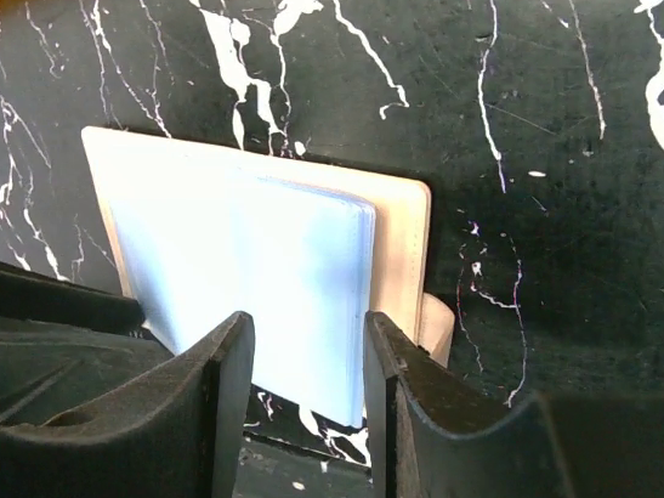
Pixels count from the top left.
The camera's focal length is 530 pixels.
1. Camera distance of pixel (631, 486)? [millimetres] Leave out the unit.
30
2. Camera distance of pixel (47, 450)? [millimetres] Leave out the unit.
43
3. Camera distance of pixel (91, 176)? [millimetres] Leave out the unit.
251
